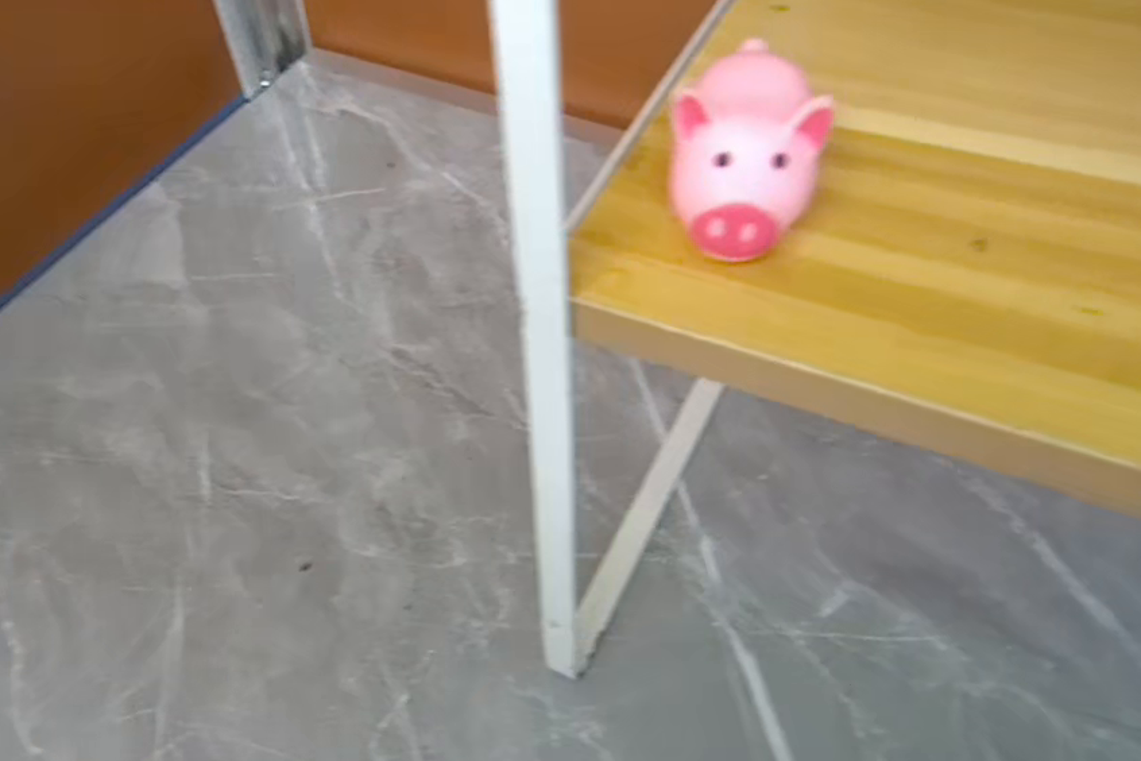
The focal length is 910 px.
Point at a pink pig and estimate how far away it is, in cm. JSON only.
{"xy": [753, 124], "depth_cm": 18.6}
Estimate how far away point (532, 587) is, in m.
0.351
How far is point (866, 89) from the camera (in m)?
0.232
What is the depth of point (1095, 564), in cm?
32.7
